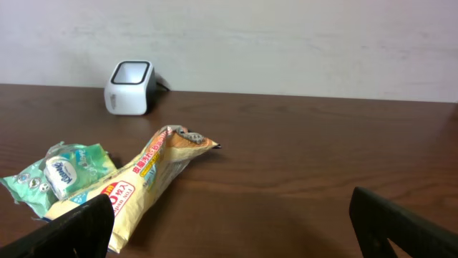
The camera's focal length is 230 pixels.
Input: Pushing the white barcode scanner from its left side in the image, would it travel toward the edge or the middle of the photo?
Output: the middle
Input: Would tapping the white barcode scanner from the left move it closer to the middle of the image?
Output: yes
